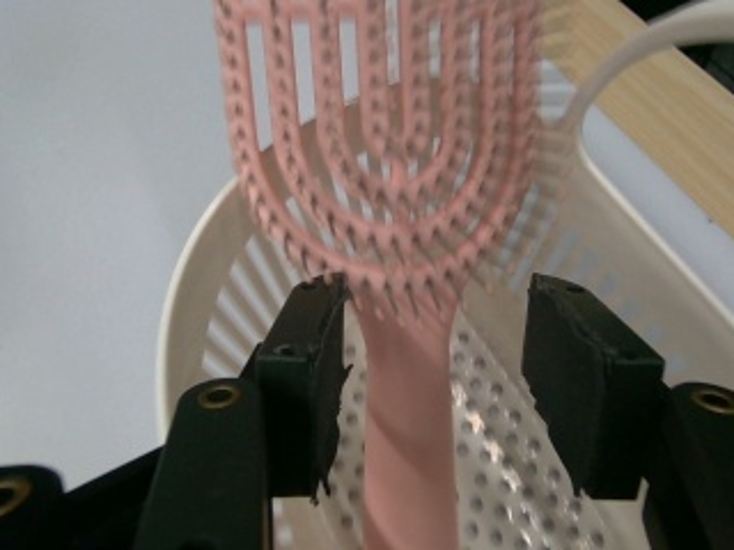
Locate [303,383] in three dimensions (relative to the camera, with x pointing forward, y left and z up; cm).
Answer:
(7.1, 0.9, -1.6)

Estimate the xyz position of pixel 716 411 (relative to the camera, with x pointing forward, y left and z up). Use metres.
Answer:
(0.063, -0.046, -0.018)

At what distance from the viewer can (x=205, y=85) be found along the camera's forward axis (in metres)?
0.28

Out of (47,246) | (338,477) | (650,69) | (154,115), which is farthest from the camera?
(650,69)

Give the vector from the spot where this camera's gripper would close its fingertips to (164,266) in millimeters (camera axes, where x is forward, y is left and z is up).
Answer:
(115, 104, 10)

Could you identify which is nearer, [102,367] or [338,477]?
[338,477]

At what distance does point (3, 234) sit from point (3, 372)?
70 millimetres

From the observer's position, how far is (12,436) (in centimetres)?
19.6

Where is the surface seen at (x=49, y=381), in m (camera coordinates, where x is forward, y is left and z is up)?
(0.206, 0.128, -0.043)

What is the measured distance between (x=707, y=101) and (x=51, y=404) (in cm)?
36.4

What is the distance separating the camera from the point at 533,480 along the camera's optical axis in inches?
6.97

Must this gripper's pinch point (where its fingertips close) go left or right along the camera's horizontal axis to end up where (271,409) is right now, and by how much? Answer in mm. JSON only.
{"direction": "left", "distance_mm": 27}

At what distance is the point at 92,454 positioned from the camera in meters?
0.19

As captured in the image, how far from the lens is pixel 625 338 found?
73 millimetres

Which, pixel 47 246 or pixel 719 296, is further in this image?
pixel 47 246

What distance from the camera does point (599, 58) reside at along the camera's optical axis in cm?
29.4

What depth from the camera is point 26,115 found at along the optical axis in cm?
27.2

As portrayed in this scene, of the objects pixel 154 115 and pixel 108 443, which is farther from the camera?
pixel 154 115

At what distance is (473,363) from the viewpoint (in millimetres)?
197

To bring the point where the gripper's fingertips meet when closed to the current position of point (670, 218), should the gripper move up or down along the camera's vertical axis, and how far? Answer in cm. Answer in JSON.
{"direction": "up", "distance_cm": 3.3}

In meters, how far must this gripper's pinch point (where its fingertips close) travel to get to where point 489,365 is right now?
0.10

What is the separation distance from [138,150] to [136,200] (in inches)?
1.26

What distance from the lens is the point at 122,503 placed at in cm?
6.4

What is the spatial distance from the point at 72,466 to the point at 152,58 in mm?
220

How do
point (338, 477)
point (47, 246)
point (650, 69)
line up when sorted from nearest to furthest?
point (338, 477) → point (47, 246) → point (650, 69)

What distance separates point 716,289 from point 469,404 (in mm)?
122

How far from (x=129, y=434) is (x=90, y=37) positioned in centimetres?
23.9
